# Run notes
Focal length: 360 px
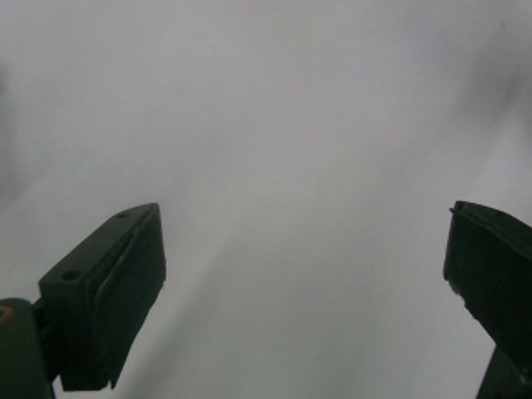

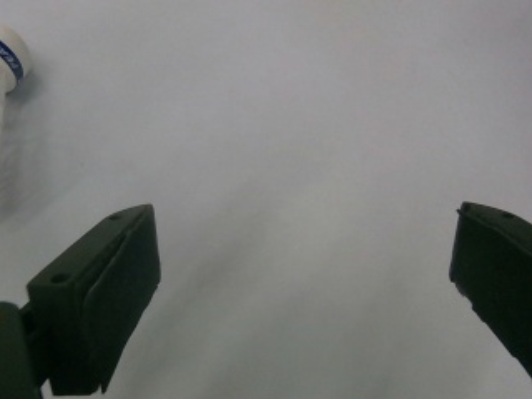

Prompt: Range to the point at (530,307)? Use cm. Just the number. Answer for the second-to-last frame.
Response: 6.2

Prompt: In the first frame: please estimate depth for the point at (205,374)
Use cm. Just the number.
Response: 17.7

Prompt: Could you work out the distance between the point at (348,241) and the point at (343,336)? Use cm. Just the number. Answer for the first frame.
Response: 5.5

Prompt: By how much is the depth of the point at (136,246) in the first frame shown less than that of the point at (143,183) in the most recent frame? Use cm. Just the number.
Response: 8.6

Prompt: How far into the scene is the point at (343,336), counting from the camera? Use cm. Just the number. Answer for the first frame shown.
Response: 20.1

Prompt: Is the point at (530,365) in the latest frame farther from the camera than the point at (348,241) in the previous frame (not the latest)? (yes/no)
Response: No.

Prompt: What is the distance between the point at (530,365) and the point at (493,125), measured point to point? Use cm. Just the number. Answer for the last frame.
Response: 19.3

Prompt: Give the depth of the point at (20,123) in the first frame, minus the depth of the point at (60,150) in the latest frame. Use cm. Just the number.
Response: 2.5

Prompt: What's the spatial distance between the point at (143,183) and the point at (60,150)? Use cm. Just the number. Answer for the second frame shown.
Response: 4.0

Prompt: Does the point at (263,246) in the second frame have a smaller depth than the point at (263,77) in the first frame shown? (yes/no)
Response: Yes.

